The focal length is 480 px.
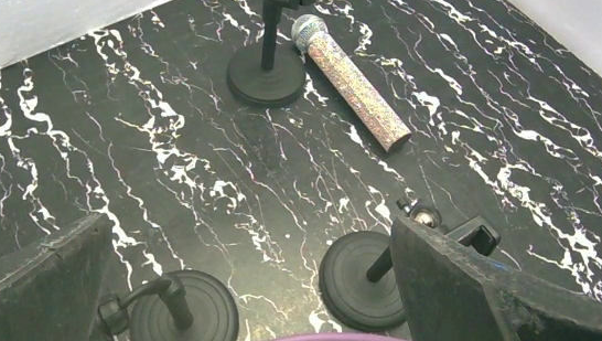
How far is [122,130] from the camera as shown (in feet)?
1.967

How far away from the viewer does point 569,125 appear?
27.38 inches

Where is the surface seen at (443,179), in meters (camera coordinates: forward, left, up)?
(0.626, -0.180, -0.011)

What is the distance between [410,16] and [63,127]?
0.541m

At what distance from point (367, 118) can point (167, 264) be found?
0.309 metres

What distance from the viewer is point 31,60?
0.634m

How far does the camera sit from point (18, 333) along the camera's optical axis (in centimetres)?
8.8

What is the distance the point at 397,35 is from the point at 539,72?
0.705 ft

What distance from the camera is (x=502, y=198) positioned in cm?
62.3

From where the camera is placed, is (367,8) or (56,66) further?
(367,8)

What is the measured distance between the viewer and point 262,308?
51.6 centimetres

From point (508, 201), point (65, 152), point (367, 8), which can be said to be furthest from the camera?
point (367, 8)

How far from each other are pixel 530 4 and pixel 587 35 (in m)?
0.097

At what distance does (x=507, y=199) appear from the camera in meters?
0.623

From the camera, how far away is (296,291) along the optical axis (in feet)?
1.740

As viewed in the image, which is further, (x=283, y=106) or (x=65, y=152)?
(x=283, y=106)

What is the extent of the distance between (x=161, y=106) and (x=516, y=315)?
0.595m

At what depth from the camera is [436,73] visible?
0.713 metres

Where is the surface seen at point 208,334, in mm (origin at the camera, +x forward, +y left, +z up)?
(482, 95, -168)

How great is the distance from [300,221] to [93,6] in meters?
0.419

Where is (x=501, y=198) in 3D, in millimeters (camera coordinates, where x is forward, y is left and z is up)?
(623, -249, -35)

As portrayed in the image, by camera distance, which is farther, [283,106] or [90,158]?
[283,106]

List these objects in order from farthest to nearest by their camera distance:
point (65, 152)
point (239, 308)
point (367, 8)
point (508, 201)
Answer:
1. point (367, 8)
2. point (508, 201)
3. point (65, 152)
4. point (239, 308)
